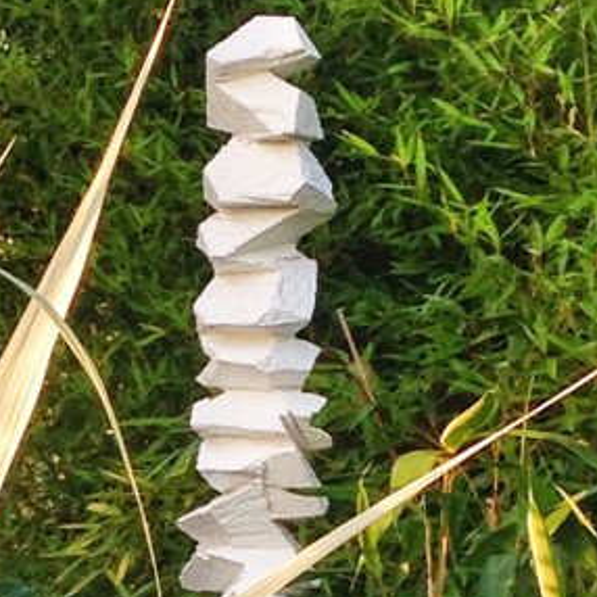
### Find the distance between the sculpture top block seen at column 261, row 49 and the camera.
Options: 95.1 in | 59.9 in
95.1 in

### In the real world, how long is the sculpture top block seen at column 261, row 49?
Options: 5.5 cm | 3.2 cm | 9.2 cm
9.2 cm

